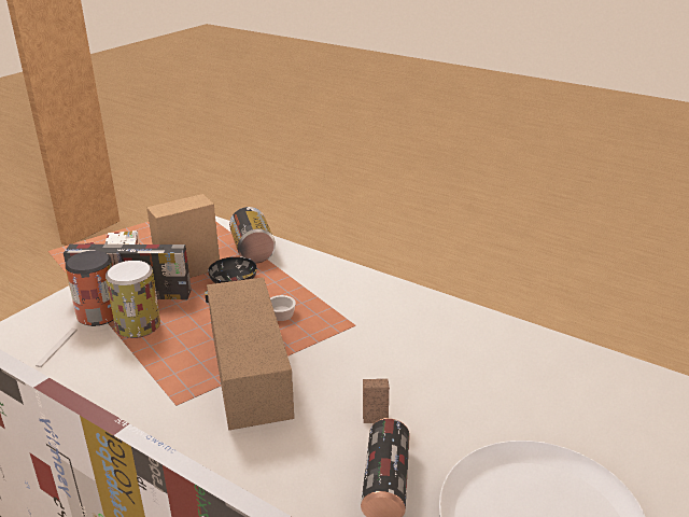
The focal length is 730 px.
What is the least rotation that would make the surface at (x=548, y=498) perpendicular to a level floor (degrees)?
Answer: 90
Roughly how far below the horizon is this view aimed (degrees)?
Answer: 30
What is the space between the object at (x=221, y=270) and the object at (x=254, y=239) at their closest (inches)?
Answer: 0.3
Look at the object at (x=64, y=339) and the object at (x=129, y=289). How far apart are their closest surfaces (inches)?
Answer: 2.5
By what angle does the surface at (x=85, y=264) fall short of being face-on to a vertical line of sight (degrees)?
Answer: 1
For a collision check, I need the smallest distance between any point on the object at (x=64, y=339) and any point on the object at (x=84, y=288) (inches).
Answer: 0.5
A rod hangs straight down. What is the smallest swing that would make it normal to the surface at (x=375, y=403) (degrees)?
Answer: 90
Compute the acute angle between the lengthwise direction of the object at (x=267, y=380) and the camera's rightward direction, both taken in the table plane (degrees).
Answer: 76
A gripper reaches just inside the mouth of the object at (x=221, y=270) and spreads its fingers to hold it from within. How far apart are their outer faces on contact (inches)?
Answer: 3.5
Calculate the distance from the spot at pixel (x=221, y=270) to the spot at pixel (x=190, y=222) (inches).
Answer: 4.6
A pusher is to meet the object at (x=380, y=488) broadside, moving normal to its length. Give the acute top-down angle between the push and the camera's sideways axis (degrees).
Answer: 7
